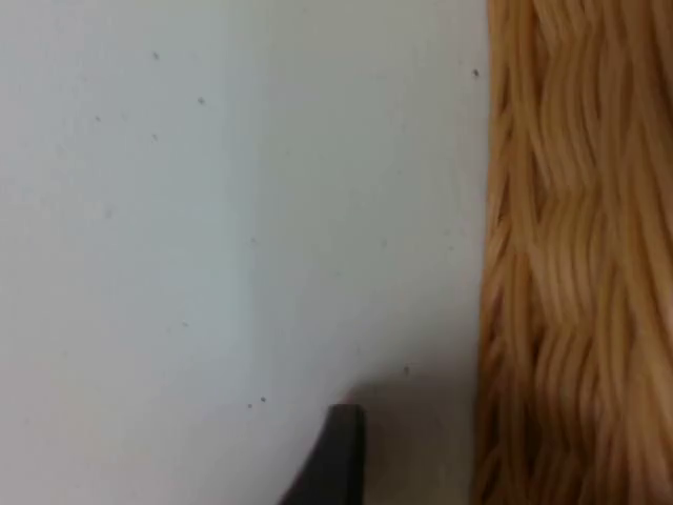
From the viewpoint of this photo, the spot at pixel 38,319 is 10.6cm away.
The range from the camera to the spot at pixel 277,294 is 11.9cm.
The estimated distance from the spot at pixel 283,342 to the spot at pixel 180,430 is 2.4cm.
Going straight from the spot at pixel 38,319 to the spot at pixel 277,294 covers 4.0cm.
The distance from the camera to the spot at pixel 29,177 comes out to 10.5cm.
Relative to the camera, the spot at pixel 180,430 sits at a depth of 11.6cm.
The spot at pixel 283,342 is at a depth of 12.2cm.
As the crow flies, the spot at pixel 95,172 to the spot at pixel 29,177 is 1.0cm.
